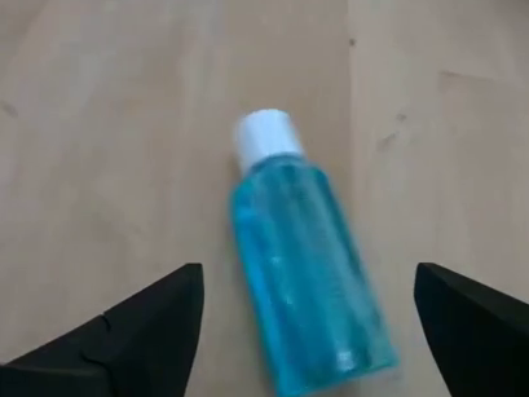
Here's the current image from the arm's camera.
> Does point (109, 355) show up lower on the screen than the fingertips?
yes
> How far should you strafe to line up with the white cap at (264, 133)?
left: 1.2 cm
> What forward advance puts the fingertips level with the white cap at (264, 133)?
around 5.1 cm
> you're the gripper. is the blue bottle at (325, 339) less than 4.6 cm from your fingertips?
yes
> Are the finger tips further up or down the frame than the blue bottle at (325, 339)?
up
